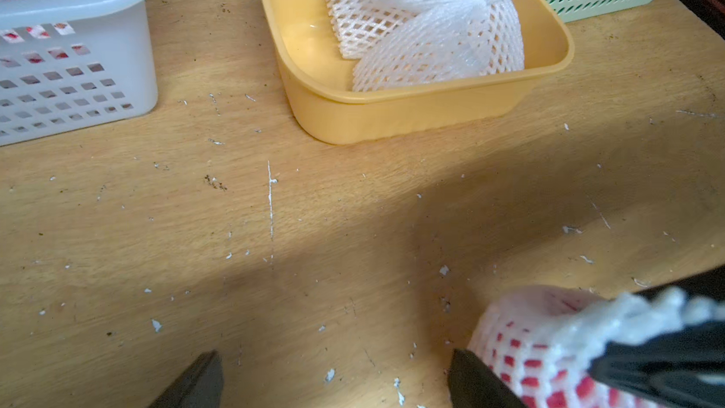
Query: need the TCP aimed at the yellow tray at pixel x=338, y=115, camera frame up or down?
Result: up
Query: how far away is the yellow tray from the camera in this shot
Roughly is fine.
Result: 20 cm
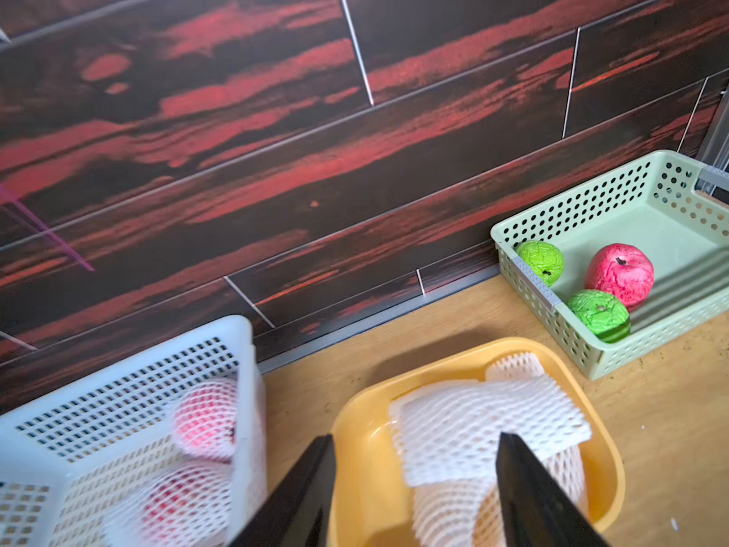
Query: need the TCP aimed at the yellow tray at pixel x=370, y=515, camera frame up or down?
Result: down
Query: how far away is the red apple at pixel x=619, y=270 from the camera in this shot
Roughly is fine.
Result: 34 cm
